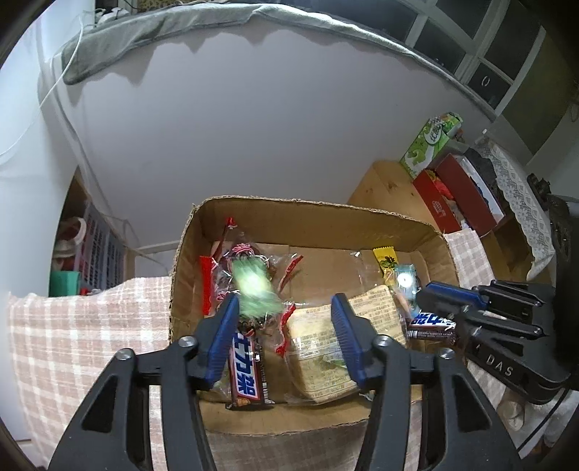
Question: depth from camera for the blurred pale-green wrapped sweet at [255, 290]
Answer in millimetres.
Answer: 151 mm.

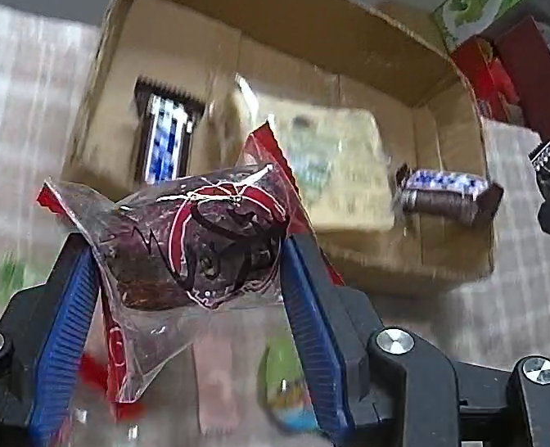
Question: depth from camera for point [431, 234]
Answer in millimetres.
Answer: 354 mm.

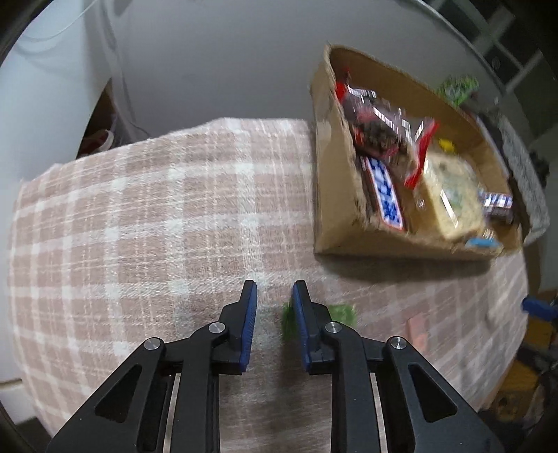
Question: depth from camera for the pink sachet at [417, 326]
Answer in millimetres.
Answer: 135 mm.

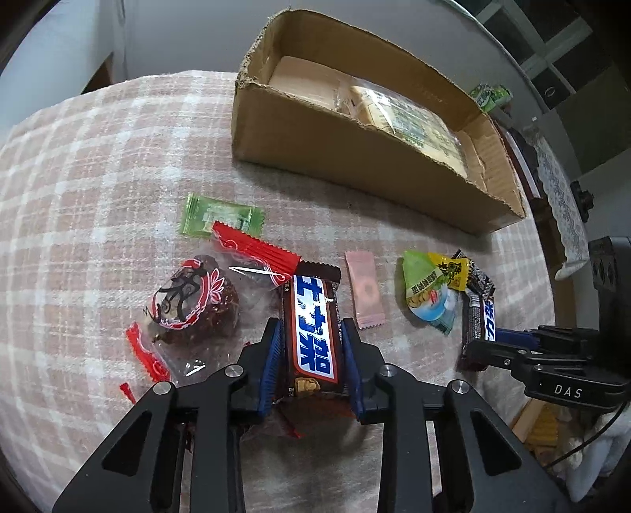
Question: depth from camera for the open cardboard box at [367, 154]
Answer in millimetres.
Answer: 124 mm.

